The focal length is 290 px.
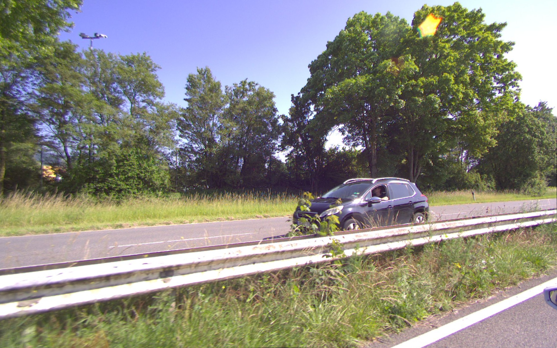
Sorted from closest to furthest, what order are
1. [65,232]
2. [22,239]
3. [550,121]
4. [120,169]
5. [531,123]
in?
[22,239] < [65,232] < [120,169] < [531,123] < [550,121]

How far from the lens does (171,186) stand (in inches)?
987

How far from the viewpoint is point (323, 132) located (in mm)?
23384

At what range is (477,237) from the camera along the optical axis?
4788 millimetres

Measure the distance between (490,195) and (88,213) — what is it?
36034 millimetres

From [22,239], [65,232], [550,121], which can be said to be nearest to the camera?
[22,239]

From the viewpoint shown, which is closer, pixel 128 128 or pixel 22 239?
pixel 22 239

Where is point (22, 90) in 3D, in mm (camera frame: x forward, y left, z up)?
(22852, 20641, 6589)

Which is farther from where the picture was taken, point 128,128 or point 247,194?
point 247,194

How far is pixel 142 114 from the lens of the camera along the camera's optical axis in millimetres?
21658

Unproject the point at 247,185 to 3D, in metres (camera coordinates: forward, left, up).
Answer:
(30.31, 3.50, -0.97)

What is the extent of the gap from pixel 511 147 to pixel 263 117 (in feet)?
110

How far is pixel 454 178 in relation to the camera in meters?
47.9

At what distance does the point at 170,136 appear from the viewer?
2481 centimetres

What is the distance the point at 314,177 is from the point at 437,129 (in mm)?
13937

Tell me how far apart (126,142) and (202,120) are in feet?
24.2

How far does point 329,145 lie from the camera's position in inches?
1489

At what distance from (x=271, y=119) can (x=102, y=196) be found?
1697 centimetres

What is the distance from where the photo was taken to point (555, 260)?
204 inches

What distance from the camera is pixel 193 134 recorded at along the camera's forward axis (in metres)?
27.2

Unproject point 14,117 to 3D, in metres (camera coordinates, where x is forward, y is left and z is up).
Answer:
(22.34, 20.78, 4.40)

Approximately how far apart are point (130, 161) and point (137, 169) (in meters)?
1.07

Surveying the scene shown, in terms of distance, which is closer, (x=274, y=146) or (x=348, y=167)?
(x=274, y=146)
